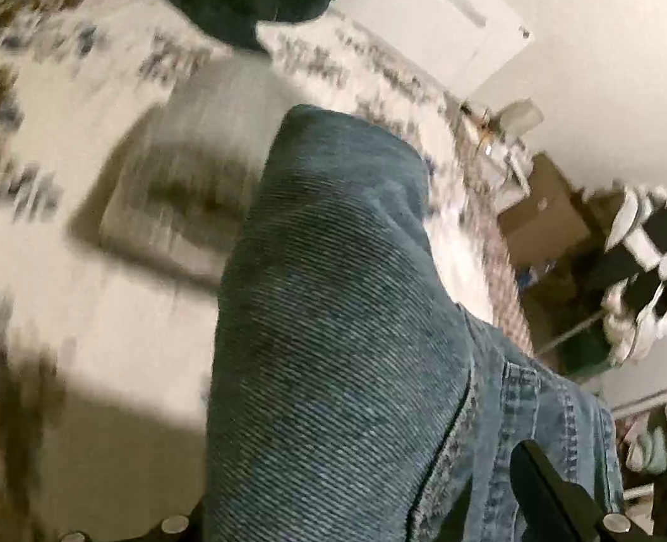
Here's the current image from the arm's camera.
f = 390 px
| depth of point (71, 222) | 0.33 m |
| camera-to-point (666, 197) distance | 1.32 m |
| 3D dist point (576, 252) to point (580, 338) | 0.59 m |
